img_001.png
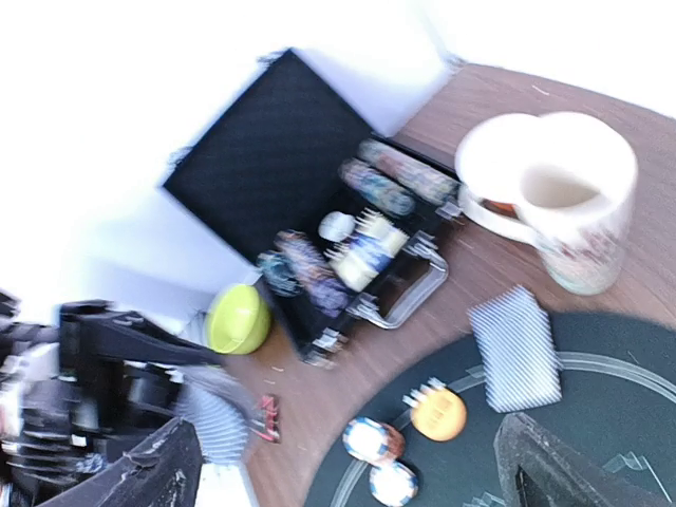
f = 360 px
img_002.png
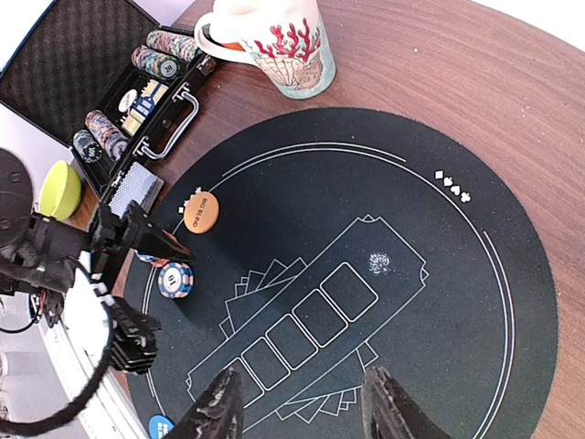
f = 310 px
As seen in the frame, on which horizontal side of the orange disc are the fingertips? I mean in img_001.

left

